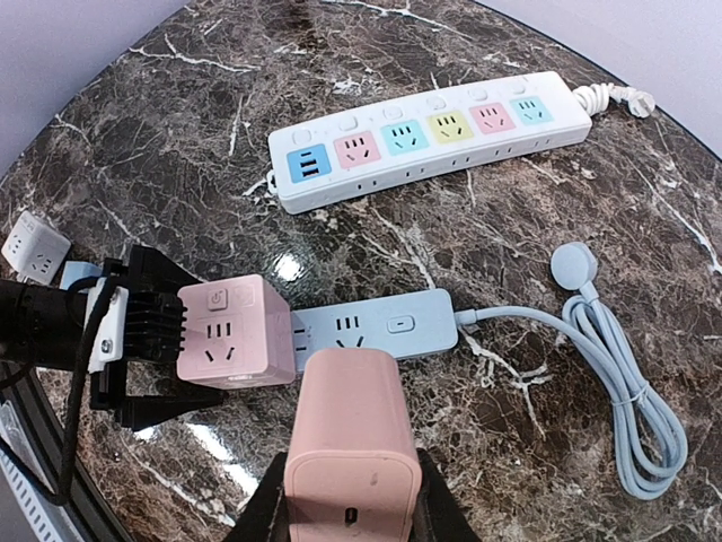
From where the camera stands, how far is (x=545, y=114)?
0.306 m

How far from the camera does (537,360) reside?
26.7 centimetres

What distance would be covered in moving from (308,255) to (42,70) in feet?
1.857

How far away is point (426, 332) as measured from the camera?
0.258 metres

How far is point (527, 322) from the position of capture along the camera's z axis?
278 millimetres

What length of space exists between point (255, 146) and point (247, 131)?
0.025 m

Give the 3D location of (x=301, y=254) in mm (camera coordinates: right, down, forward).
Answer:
(-41, -15, 320)

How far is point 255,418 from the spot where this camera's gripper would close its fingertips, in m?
0.208

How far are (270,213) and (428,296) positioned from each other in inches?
6.28

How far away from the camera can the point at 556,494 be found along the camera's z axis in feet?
0.753

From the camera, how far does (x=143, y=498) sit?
0.261m

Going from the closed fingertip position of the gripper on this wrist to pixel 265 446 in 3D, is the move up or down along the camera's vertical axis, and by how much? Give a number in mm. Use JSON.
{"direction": "down", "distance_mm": 81}

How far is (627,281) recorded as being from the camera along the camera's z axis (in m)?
0.276

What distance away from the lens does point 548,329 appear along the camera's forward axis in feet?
0.898

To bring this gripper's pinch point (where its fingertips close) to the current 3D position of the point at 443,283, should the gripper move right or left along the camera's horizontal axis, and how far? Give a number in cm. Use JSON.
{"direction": "right", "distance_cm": 7.3}

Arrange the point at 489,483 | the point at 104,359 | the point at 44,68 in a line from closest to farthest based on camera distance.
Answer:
the point at 104,359 < the point at 489,483 < the point at 44,68

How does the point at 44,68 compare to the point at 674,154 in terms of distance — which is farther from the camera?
the point at 44,68

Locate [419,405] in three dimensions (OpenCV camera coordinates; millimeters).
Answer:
(50, 97, 268)

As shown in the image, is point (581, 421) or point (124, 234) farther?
point (124, 234)

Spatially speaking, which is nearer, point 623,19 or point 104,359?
point 104,359

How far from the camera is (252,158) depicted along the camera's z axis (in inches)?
14.28

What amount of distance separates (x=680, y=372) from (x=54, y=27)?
0.900m

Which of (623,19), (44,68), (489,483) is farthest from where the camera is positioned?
(44,68)

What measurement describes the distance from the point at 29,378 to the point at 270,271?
30.6 centimetres

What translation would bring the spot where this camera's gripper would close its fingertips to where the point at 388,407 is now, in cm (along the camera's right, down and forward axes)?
(0.8, -2.2, -1.1)

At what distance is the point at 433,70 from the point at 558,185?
0.603 ft

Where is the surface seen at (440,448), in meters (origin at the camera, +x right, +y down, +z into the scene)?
(0.065, 0.128, 0.255)
